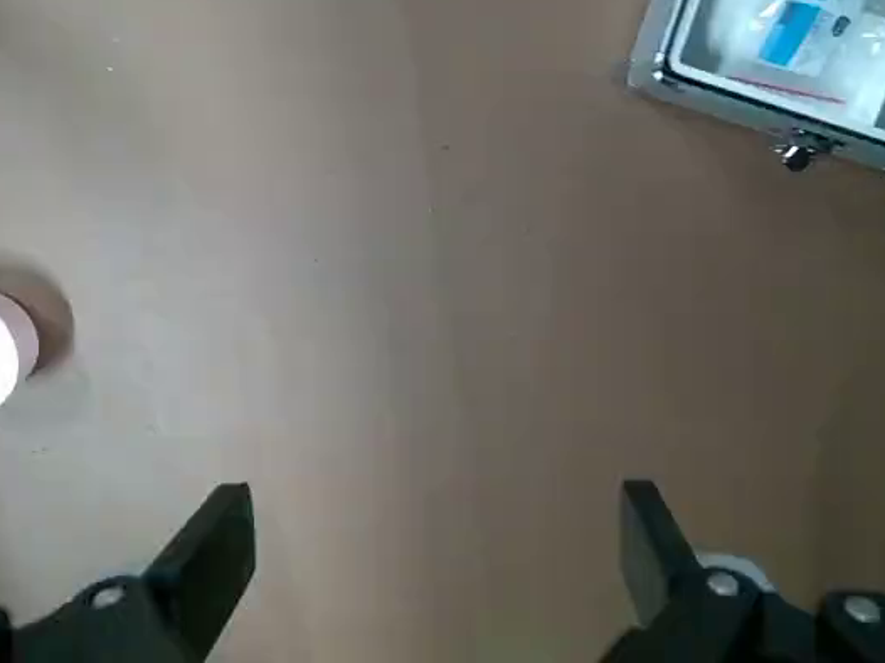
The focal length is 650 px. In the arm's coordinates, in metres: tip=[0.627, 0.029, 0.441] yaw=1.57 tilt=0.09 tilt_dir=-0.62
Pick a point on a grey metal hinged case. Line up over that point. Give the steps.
Grey metal hinged case: at (833, 5)
Where the gripper would land: (496, 230)
Offset right in the image ≈ 0.223 m
Offset up in the image ≈ 0.165 m
Image right, in the arm's axes = (cos(yaw), sin(yaw)) = (cos(1.57), sin(1.57)) = (0.001, 1.000)
Image up, in the arm's axes = (-sin(yaw), cos(yaw)) = (-1.000, 0.001)
Move = offset right × image right + offset up × image up = 0.223 × (0.001, 1.000) + 0.165 × (-1.000, 0.001) = (-0.165, 0.223) m
Target = tip + move = (0.627, 0.029) + (-0.165, 0.223) = (0.462, 0.252) m
Length of the move = √((-0.165)² + 0.223²) = 0.277 m
Lined up before the move (within 0.02 m)? 0.277 ≥ 0.02, so no
